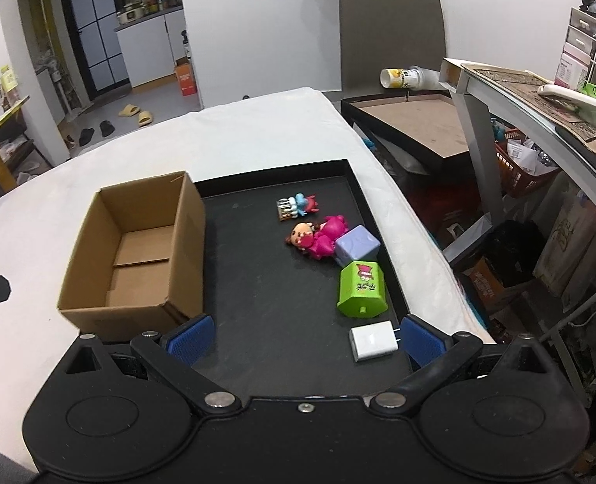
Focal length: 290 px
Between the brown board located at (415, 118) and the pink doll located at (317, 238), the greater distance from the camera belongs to the brown board.
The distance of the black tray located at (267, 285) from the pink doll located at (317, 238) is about 8.7 centimeters.
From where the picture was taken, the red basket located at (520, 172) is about 41.2 centimeters away.
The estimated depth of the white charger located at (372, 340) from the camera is 29.4 centimeters.
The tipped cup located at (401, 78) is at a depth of 72.6 centimeters.
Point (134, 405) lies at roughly 4.9 centimeters from the camera.
